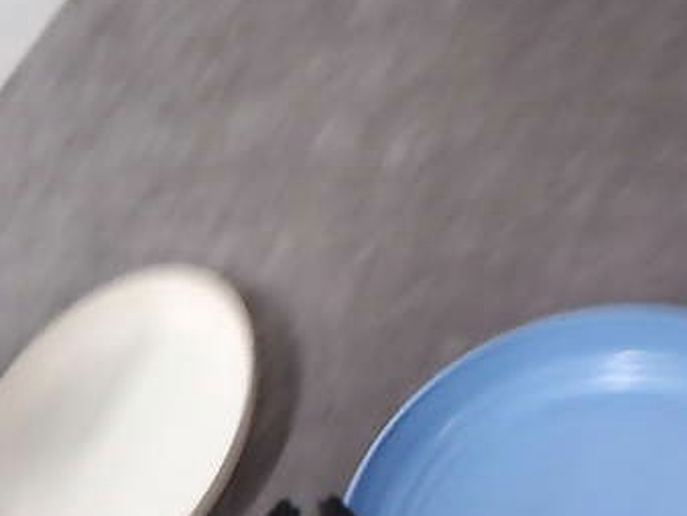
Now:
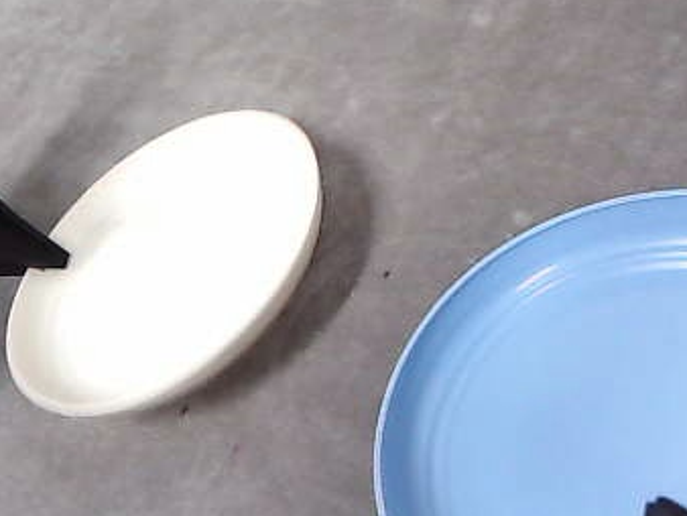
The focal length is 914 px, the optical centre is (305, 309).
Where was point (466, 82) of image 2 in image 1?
[387, 216]
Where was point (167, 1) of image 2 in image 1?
[99, 161]
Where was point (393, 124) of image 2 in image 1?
[322, 263]
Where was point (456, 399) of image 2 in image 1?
out of view
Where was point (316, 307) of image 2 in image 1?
[261, 454]
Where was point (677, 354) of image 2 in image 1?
[617, 471]
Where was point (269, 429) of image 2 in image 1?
out of view
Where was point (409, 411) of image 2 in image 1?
out of view
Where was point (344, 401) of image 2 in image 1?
out of view
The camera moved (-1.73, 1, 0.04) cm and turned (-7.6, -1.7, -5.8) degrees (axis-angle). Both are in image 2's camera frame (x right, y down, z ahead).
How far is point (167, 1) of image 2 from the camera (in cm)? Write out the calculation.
Same point in image 1: (99, 161)
Lens distortion: small
Without the rotation = (99, 161) rotated by (7.6, 1.7, 5.8) degrees = (144, 15)
Disparity in x = 144 − 167 = -23 px
Pixels from centre = 144 − 305 = -161 px
Depth = (focal length × move right − pixels from centre × move ahead) / disparity = (914 × (-1.73) − (-161) × 0.04) / (-23) = (-1581.22 − (-6.44)) / (-23) = -1574.78 / (-23) = 68.5 cm
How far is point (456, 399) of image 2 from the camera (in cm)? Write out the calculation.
Same point in image 1: out of view, so can't triangulate
Estimated depth ≈ 37.3 cm
